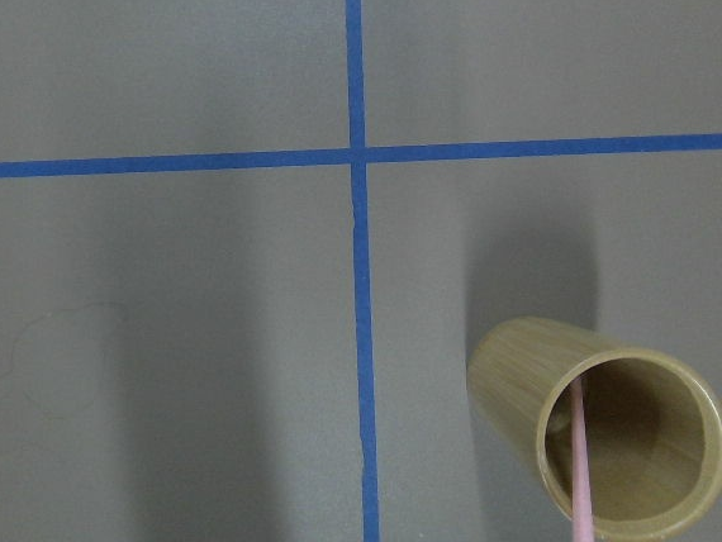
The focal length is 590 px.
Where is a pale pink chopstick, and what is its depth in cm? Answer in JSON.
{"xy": [583, 504], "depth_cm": 24.1}
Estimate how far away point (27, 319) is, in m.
0.376
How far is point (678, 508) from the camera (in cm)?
24.6
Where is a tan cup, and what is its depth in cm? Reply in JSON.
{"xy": [652, 412], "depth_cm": 28.9}
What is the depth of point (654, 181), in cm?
36.9
